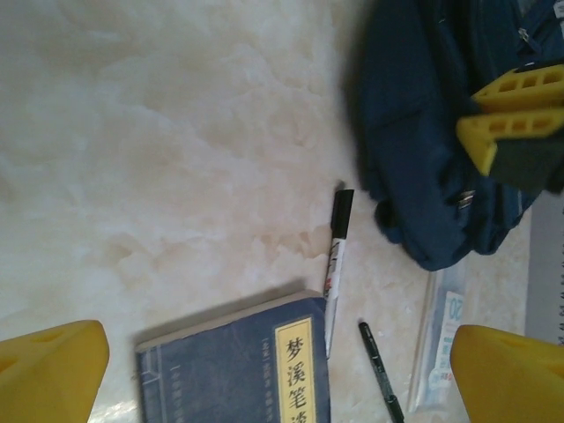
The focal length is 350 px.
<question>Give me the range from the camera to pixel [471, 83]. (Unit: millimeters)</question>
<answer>Roughly 279 millimeters from the viewpoint.</answer>
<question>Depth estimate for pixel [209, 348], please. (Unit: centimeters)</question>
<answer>Roughly 20.0 centimeters.</answer>
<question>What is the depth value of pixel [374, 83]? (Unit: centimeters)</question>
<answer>26.0 centimeters.</answer>
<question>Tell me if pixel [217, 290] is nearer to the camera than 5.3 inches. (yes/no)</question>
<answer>No.</answer>
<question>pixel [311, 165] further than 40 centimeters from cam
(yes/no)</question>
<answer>No.</answer>
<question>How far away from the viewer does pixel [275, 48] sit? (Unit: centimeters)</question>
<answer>That's 24.1 centimeters.</answer>
